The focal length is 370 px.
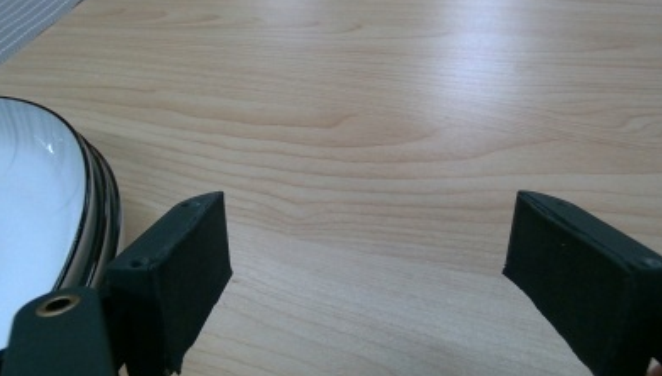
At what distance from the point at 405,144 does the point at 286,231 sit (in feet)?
0.259

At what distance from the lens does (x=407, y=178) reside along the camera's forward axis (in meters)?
0.185

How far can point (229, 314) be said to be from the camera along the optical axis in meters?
0.151

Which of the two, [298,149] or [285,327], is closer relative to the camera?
[285,327]

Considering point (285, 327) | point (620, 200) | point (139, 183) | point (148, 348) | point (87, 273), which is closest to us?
point (148, 348)

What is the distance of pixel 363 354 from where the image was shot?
138mm

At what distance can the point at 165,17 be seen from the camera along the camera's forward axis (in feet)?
1.004

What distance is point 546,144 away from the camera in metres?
0.190

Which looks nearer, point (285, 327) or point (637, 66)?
point (285, 327)

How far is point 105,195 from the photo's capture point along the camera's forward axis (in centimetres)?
14.2

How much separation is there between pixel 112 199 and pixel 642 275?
0.163 meters

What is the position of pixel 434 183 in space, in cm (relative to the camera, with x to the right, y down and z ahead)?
(5.1, -0.2, 18.2)

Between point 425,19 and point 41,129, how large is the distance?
0.808ft

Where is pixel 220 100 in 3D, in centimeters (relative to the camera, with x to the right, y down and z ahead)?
(-6.9, -5.5, 23.4)

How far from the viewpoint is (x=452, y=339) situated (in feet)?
0.451

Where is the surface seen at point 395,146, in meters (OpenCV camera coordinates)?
(0.035, -0.022, 0.199)

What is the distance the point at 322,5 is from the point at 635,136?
0.756 ft

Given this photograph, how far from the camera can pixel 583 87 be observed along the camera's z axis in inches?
8.37

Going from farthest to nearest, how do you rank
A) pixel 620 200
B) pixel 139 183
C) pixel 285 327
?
pixel 139 183, pixel 620 200, pixel 285 327

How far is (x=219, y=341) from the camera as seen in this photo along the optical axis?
0.145 metres

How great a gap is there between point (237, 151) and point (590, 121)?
19.4 centimetres

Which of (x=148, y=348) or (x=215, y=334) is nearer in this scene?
(x=148, y=348)

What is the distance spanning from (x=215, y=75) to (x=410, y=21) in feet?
0.480
